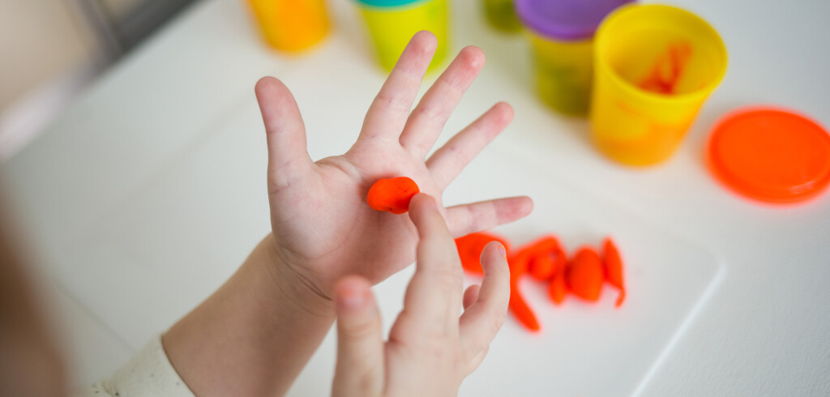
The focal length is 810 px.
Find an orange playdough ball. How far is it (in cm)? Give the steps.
Position in the image: (391, 194)
Edge pixels: (366, 200), (419, 189)
Span in pixels = √((419 - 366)² + (200 - 189)²) = 54 px
Actual span ≈ 2.2 cm
Depth = focal length · actual span / span in pixels = 810 · 2.2 / 54 = 33.0 cm
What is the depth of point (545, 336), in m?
0.406
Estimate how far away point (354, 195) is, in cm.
34.9
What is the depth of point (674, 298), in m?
0.410
